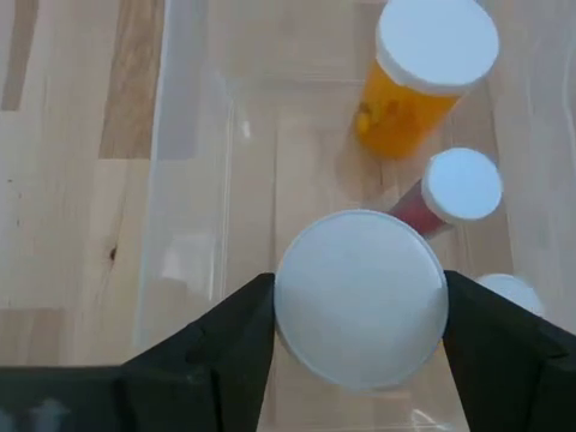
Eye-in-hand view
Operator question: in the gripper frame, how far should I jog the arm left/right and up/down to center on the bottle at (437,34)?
0.038 meters right / 0.069 meters up

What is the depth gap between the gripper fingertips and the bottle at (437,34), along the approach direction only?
roughly 0.059 meters

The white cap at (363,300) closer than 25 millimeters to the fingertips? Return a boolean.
true

